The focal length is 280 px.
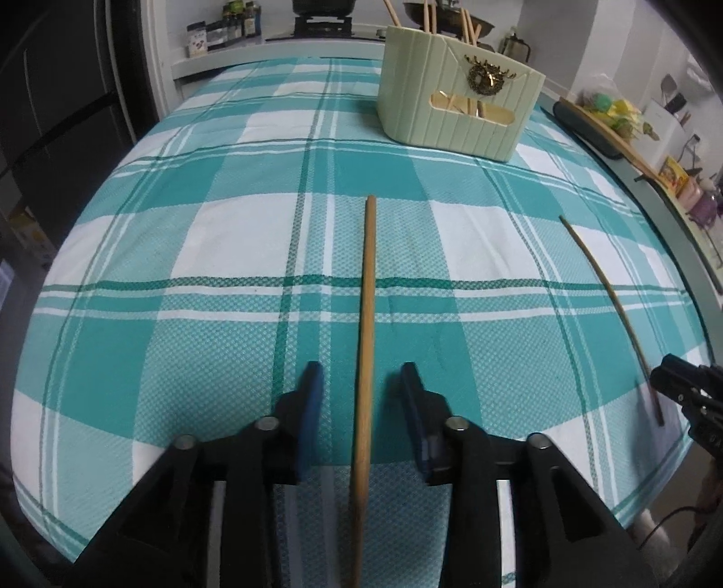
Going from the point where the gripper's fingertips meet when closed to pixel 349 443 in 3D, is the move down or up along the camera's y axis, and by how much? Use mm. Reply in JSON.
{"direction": "down", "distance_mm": 27}

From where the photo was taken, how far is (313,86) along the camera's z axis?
35.0 cm

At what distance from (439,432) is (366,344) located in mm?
65

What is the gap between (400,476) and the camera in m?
0.103

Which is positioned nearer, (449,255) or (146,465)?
(146,465)

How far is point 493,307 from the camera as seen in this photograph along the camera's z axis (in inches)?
6.10

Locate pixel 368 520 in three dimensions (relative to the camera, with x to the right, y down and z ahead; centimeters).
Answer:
(0.4, 9.3, 9.1)

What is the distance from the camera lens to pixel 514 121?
217 millimetres

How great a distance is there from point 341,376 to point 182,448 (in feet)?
0.259

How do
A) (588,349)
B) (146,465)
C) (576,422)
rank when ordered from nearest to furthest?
(146,465) < (576,422) < (588,349)

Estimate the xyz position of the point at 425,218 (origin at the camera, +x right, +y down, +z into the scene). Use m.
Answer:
(0.047, -0.058, 0.190)

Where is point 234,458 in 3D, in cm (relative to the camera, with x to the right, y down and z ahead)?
(-3.4, 4.3, 6.2)

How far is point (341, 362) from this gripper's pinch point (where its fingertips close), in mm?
10

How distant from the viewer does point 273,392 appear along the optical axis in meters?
0.118

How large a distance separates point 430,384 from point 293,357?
67 millimetres

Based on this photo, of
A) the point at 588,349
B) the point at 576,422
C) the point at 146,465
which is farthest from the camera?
the point at 588,349

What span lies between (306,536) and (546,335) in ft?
0.564

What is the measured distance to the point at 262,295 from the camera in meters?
0.145

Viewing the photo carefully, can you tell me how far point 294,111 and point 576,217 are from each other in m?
0.353

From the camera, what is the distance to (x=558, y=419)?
0.386 ft

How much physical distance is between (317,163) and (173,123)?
0.904 feet

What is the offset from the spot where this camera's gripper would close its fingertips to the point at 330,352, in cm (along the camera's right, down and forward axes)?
(-1.4, -0.9, 0.1)

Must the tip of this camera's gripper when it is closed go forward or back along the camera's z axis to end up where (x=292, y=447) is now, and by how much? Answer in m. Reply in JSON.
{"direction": "back", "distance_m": 0.059}

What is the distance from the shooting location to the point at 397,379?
12.8cm

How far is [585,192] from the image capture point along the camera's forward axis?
0.909 feet

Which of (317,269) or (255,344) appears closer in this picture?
(255,344)

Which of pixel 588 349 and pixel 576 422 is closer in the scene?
pixel 576 422
